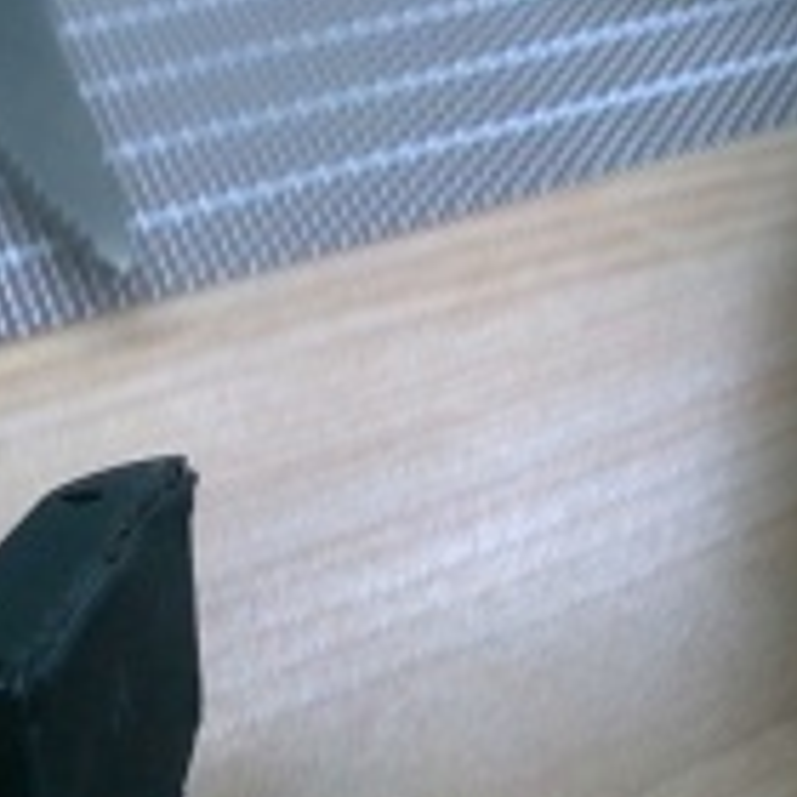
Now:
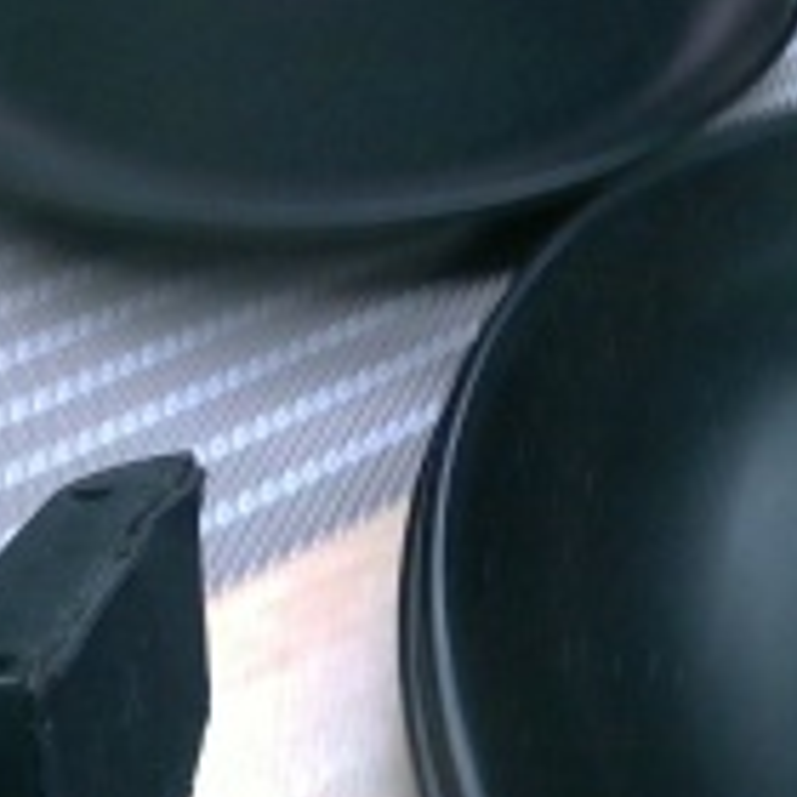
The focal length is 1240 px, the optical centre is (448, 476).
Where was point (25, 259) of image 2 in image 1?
out of view
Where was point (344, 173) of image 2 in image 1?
out of view
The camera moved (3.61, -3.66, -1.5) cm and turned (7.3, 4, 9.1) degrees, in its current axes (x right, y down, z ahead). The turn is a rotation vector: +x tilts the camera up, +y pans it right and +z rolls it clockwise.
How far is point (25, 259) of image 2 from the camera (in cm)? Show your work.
Match in image 1: out of view, so can't triangulate
Depth ≈ 22.7 cm
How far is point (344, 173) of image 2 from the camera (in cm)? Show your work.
Match in image 1: out of view, so can't triangulate
Depth ≈ 23.5 cm
